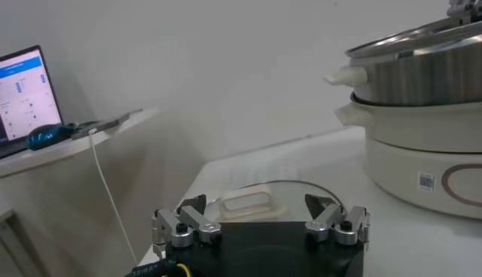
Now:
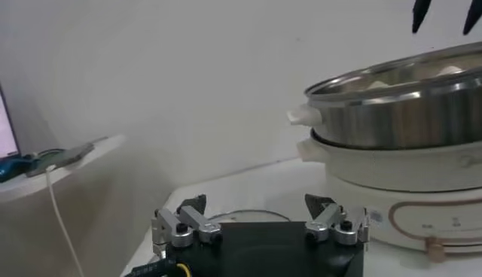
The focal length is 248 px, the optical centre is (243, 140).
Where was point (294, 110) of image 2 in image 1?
[334, 72]
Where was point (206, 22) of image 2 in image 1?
out of view
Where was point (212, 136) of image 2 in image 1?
[243, 110]
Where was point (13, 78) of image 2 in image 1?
[57, 54]
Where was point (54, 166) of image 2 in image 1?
[95, 130]
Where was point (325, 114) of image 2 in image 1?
[371, 71]
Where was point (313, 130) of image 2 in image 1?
[354, 94]
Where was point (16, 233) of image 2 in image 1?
[65, 200]
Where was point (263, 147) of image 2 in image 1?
[295, 121]
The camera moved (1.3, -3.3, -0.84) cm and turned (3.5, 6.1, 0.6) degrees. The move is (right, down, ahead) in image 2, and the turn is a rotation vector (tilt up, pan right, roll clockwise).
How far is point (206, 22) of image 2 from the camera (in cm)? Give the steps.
Match in image 1: out of view, so can't triangulate
Depth by eye ≈ 65.0 cm
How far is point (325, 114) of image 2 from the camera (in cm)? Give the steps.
Match in image 1: (371, 71)
Lens distortion: small
Without the rotation = (371, 71) rotated by (-3.5, -6.1, -0.6) degrees = (337, 89)
Parallax in y = 89 - 114 = -25 px
Pixels from centre = 89 - 140 = -51 px
Depth = (focal length × move down - pixels from centre × move ahead) / parallax = (248 × (-3.3) - (-51) × (-0.84)) / (-25) = (-818.4 - 42.84) / (-25) = -861.24 / (-25) = 34.4 cm
